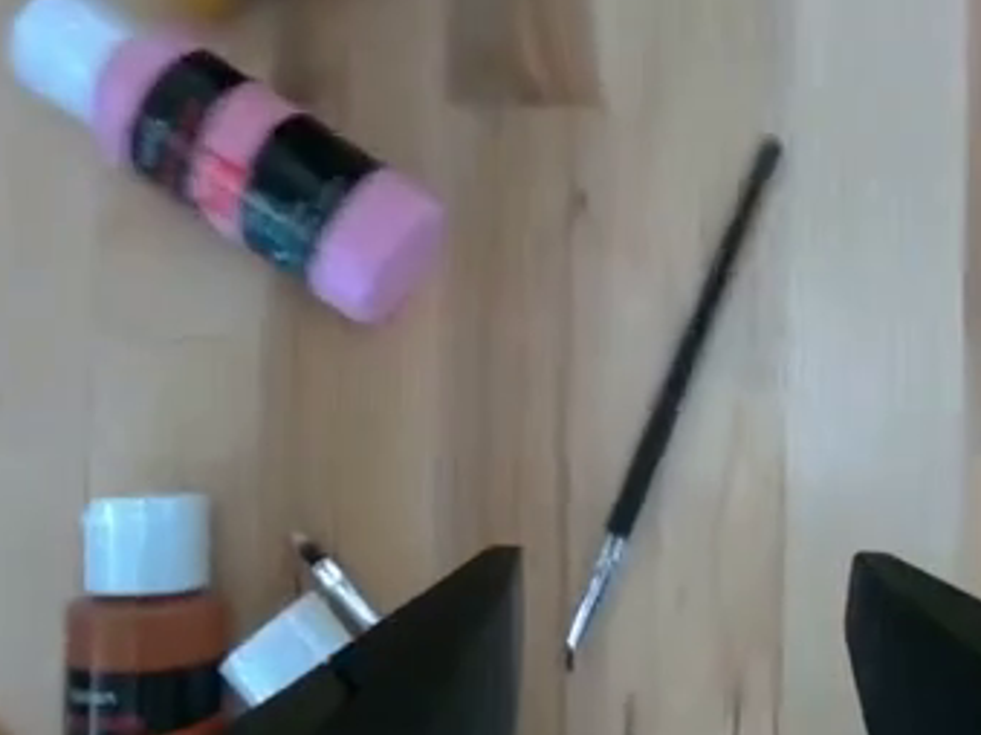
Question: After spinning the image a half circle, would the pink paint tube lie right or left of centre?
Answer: right

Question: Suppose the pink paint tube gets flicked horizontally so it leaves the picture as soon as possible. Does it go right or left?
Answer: left

